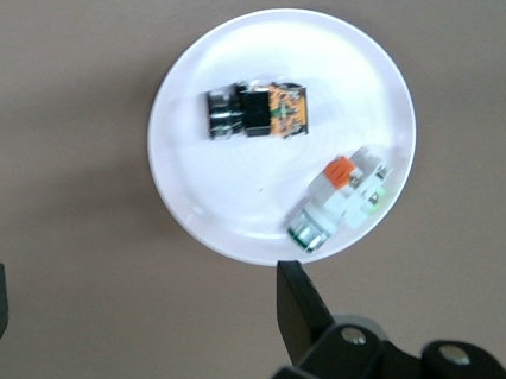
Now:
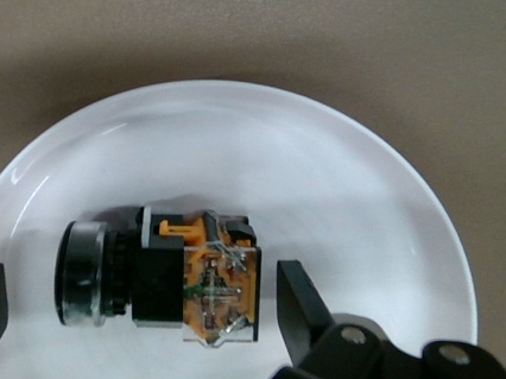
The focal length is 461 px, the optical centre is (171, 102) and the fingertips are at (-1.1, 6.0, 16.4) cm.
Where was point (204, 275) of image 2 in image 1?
[279, 103]
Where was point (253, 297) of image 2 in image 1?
[304, 112]
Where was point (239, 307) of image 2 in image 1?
[297, 118]
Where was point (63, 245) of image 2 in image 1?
[208, 101]
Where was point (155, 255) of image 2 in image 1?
[254, 95]
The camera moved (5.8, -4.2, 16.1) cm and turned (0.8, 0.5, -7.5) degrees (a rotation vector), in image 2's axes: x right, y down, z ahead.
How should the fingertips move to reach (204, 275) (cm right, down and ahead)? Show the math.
Match in image 1: (279, 103)
Lens distortion: small
With the camera's turn undone = (279, 103) rotated by (-0.8, -0.5, 7.5) degrees = (273, 123)
Disparity in y = 123 - 275 = -152 px
Pixels from centre = 123 - 102 = 21 px
Depth = (focal length × move down - pixels from centre × move ahead) / disparity = (461 × (-4.2) - 21 × 16.1) / (-152) = (-1936.2 - 338.1) / (-152) = -2274.3 / (-152) = 15.0 cm
Right of the camera = (x - centre x) × depth / focal length = (204 - 171) × 15.0 / 461 = 1.1 cm
Down from the camera = (y - centre y) × depth / focal length = (275 - 102) × 15.0 / 461 = 5.6 cm
Offset = (right, down, depth) - fingertips = (1.1, 5.6, 15.0) - (-1.1, 6.0, 16.4) = (2.2, -0.4, -1.4) cm
Between the fingers? maybe
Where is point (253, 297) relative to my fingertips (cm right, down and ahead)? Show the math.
Match in image 1: (304, 112)
Lens distortion: small
With the camera's turn undone = (304, 112) rotated by (-0.8, -0.5, 7.5) degrees = (297, 135)
Disparity in y = 135 - 297 = -162 px
Pixels from centre = 135 - 102 = 33 px
Depth = (focal length × move down - pixels from centre × move ahead) / disparity = (461 × (-4.2) - 33 × 16.1) / (-162) = (-1936.2 - 531.3) / (-162) = -2467.5 / (-162) = 15.2 cm
Right of the camera = (x - centre x) × depth / focal length = (253 - 171) × 15.2 / 461 = 2.7 cm
Down from the camera = (y - centre y) × depth / focal length = (297 - 102) × 15.2 / 461 = 6.4 cm
Offset = (right, down, depth) - fingertips = (2.7, 6.4, 15.2) - (-1.1, 6.0, 16.4) = (3.8, 0.4, -1.2) cm
Between the fingers? maybe
